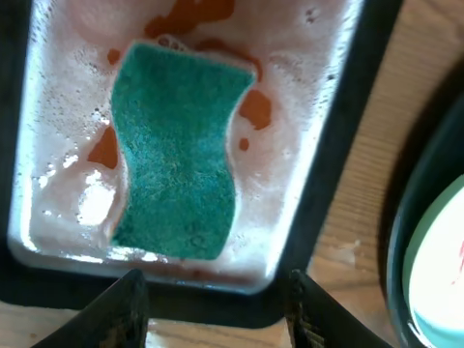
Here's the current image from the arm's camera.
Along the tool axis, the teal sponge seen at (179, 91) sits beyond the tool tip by 9.9 centimeters.
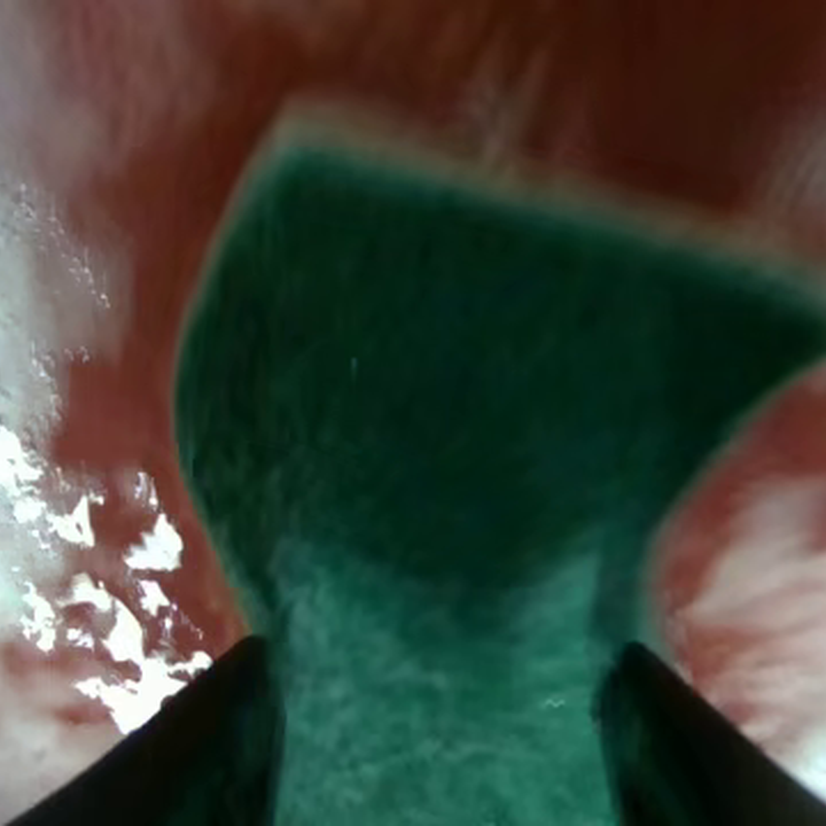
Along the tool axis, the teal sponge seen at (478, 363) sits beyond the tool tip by 1.9 centimeters.
